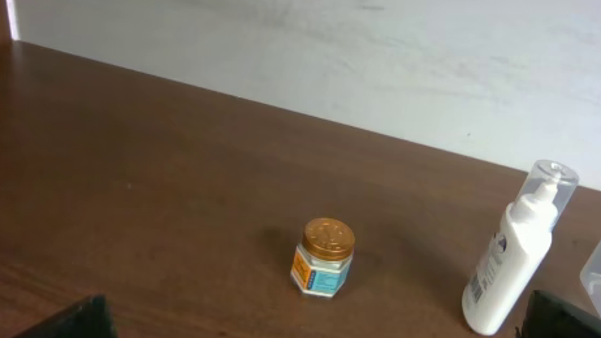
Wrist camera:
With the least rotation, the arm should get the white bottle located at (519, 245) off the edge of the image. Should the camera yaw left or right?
left
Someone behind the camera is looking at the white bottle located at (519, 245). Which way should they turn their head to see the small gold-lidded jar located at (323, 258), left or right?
left
